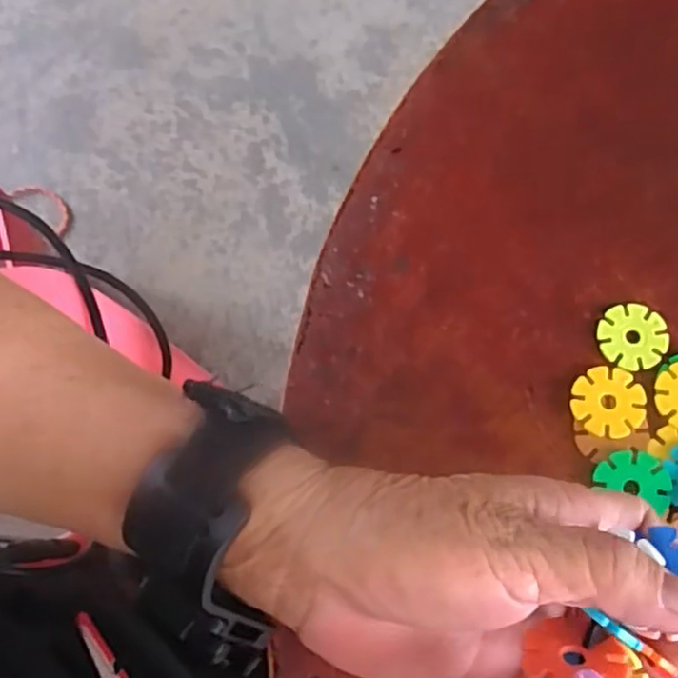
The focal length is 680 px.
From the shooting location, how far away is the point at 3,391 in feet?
0.718

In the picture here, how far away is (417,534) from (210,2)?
107.4 cm

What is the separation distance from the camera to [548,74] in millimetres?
350

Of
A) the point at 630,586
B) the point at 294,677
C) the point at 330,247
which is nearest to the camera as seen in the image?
the point at 630,586

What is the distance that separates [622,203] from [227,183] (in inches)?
29.60

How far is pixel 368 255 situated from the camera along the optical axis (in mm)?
325

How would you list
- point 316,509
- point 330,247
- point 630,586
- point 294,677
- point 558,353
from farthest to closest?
point 330,247, point 558,353, point 294,677, point 316,509, point 630,586

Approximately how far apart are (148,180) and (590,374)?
2.765ft

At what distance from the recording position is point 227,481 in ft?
0.637

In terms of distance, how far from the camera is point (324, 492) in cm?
19.0

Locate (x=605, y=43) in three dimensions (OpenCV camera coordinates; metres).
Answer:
(0.139, -0.150, 0.354)

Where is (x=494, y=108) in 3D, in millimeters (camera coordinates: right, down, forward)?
(80, -113, 348)

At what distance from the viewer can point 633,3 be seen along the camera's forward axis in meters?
0.360

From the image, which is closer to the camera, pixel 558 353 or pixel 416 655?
pixel 416 655

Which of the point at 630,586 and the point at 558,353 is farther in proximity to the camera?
the point at 558,353

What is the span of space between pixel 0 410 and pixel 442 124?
237 millimetres

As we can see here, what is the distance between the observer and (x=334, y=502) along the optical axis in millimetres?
188

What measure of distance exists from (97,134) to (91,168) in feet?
0.177

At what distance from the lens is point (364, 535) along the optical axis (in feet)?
0.585

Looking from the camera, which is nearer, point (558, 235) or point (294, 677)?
point (294, 677)

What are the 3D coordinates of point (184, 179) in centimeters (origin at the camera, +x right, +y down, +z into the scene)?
(-20.5, -21.2, 101.3)

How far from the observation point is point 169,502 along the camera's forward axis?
0.196 meters

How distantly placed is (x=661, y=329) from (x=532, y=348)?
2.32 inches
